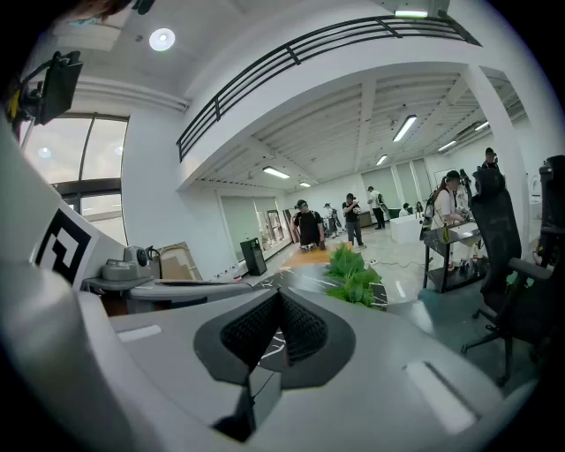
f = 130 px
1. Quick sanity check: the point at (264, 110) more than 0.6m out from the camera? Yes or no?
yes
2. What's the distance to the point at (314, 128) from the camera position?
2.15m
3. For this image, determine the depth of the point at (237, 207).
4.32m
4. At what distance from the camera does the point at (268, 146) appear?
2.46m
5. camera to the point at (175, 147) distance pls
2.42m
